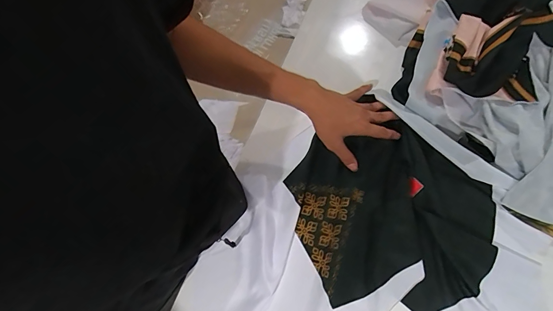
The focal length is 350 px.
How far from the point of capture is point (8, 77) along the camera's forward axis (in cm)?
35.1

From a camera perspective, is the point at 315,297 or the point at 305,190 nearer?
the point at 315,297

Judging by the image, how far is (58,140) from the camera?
36.7cm

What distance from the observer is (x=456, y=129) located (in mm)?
576

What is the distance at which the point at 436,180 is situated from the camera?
54.7 cm

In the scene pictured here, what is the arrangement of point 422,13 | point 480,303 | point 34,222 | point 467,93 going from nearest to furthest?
point 34,222 → point 480,303 → point 467,93 → point 422,13

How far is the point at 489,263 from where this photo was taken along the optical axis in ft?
1.603

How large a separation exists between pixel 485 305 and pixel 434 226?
5.10 inches

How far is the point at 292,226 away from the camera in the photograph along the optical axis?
55.2 cm

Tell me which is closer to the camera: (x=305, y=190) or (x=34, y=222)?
(x=34, y=222)

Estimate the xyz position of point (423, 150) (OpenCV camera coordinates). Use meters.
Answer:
(0.247, -0.009, 0.564)

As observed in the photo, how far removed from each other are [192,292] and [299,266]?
6.51 inches

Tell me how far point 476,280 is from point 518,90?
13.20 inches

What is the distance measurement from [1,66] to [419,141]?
0.542 meters

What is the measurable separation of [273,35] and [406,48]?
4.197 feet

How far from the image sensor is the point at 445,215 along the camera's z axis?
1.712 ft

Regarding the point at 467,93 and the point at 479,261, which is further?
the point at 467,93

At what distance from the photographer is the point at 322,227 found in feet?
1.792

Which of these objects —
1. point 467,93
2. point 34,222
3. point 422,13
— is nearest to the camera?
point 34,222

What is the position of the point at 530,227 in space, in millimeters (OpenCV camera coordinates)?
(399, 113, 511)

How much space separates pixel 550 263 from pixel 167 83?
0.588m

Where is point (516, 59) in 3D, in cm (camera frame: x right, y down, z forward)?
(42.5, -16.9, 58.4)

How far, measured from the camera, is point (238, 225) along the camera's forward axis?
0.555 m
